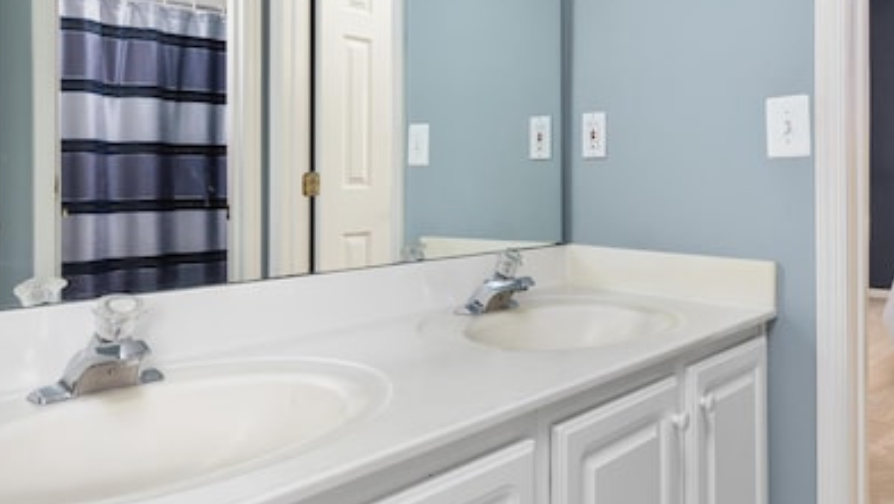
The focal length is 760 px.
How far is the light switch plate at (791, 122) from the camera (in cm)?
155.2
